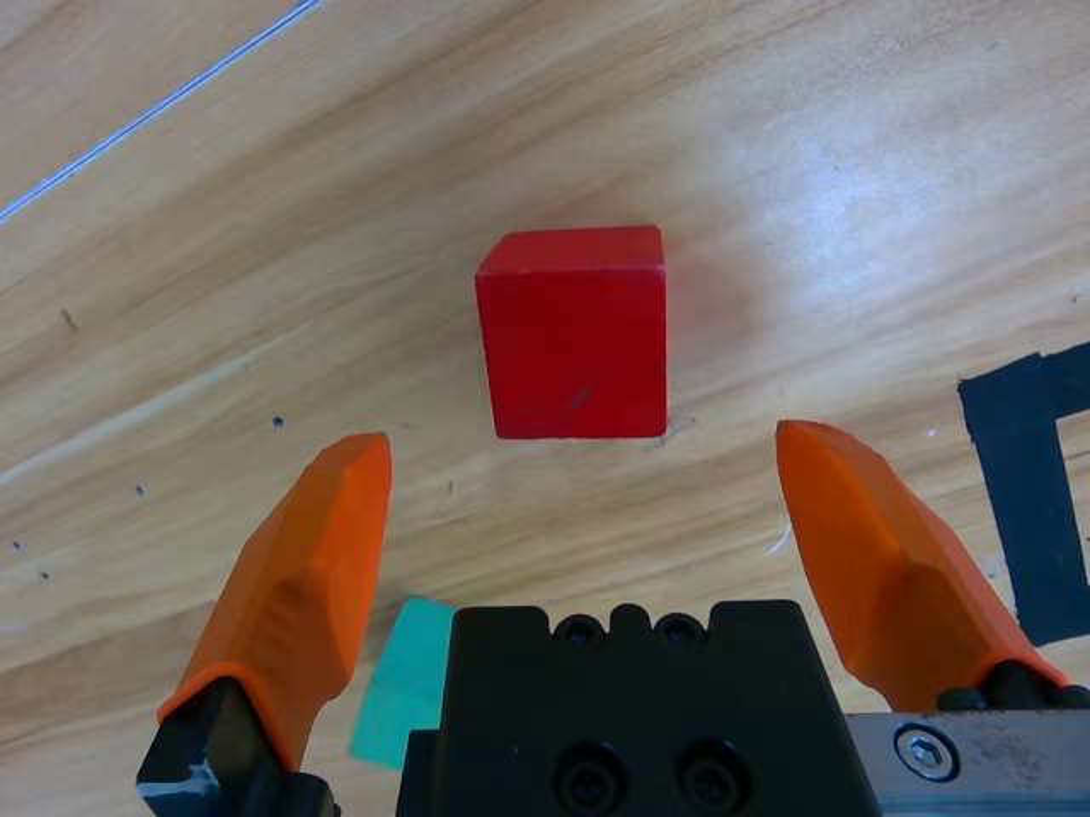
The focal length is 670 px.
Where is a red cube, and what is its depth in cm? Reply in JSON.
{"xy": [569, 298], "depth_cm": 13.9}
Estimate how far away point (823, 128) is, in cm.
15.4
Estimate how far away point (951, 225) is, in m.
0.160
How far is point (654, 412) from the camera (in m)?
0.148
